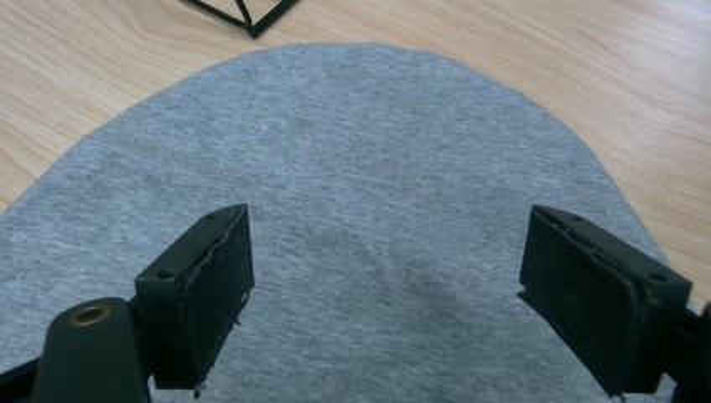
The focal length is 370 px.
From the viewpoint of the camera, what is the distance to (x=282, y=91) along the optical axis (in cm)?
16.4

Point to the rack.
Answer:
[243, 14]

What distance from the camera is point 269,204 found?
14.0 centimetres

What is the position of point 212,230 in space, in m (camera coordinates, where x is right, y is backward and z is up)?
(-0.031, -0.079, -0.006)

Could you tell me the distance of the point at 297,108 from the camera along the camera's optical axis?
161 mm

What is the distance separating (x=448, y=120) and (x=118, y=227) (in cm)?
13.9

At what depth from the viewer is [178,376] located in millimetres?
64

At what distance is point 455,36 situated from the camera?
195 mm

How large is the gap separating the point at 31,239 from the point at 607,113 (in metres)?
0.249

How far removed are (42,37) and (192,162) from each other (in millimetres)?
113

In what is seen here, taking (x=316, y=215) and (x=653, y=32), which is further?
(x=653, y=32)

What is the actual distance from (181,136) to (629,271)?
151 millimetres

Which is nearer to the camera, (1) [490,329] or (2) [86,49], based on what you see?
(1) [490,329]

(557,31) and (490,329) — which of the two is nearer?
(490,329)

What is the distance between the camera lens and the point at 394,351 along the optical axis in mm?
121

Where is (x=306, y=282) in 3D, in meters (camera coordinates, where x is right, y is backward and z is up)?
(-0.017, -0.129, -0.029)

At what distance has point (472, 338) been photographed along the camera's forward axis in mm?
124

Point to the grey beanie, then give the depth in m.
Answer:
(361, 168), 0.150 m

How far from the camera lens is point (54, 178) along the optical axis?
0.133 metres
